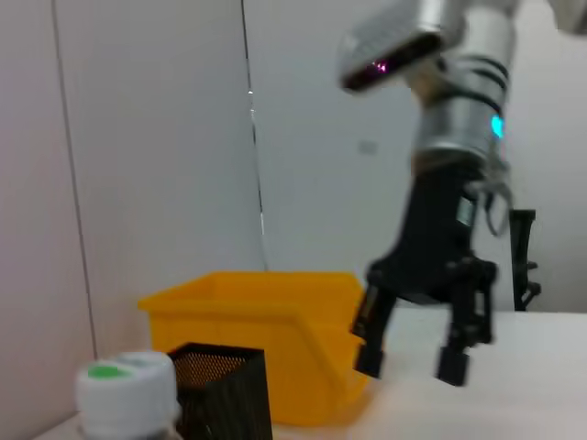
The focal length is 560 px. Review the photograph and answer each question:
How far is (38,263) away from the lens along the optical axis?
0.573 metres

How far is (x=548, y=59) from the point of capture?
2.201m

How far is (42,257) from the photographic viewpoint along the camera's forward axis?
1.891 ft

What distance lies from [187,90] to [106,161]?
19.6 centimetres

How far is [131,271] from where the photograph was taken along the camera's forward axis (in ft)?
2.256

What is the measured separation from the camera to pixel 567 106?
2.208m

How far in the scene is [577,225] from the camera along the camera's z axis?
7.405 ft

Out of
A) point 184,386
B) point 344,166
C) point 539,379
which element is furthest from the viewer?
point 344,166

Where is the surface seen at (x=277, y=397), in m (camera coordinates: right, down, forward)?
(-0.009, 0.163, 0.521)

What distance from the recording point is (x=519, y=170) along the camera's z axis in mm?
2289

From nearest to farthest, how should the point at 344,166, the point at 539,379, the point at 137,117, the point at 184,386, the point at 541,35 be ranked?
the point at 184,386, the point at 539,379, the point at 137,117, the point at 344,166, the point at 541,35

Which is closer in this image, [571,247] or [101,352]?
[101,352]

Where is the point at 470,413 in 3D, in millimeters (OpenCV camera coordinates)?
(168, 176, 519)

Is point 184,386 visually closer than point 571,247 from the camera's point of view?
Yes

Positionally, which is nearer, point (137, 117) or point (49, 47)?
point (49, 47)

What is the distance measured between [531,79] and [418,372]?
1941 mm

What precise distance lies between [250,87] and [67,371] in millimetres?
554

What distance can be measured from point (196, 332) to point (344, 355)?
16.2 centimetres

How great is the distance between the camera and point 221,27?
88.2 centimetres

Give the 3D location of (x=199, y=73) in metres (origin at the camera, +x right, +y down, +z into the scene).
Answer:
(-0.129, -0.219, 0.825)

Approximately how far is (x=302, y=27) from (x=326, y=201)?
285mm

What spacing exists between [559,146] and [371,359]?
2.137m

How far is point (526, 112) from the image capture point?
225.1cm
